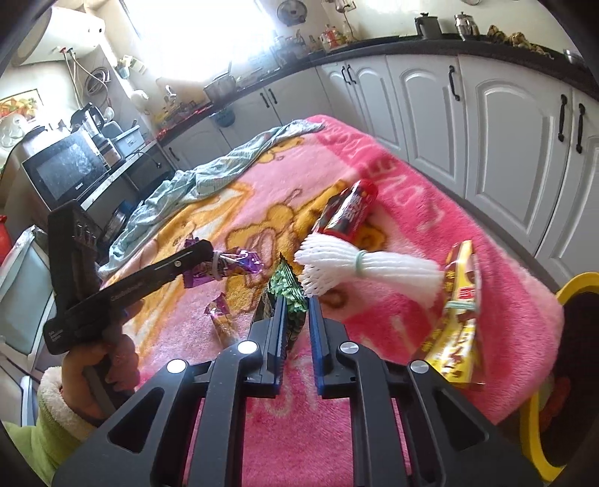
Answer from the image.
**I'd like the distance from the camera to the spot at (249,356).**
About 0.073 m.

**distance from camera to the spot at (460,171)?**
About 0.710 m.

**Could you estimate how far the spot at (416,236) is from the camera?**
About 0.218 m.

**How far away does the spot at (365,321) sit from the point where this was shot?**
About 0.185 m.

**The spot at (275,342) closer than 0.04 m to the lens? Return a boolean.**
False

